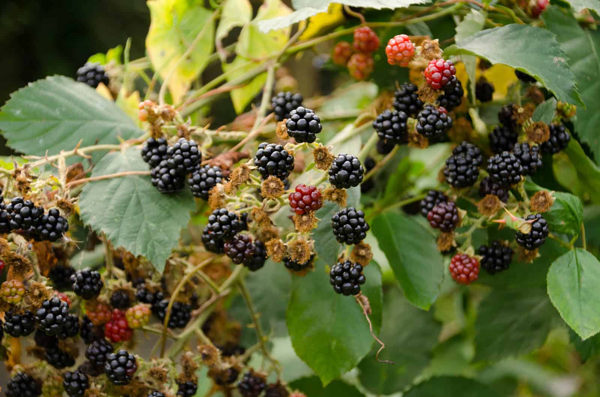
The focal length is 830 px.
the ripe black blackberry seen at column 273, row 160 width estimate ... 18 millimetres
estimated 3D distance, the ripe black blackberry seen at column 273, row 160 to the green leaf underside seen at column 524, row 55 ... 144 millimetres
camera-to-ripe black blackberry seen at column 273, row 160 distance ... 404 millimetres
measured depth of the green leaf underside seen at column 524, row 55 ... 431 millimetres
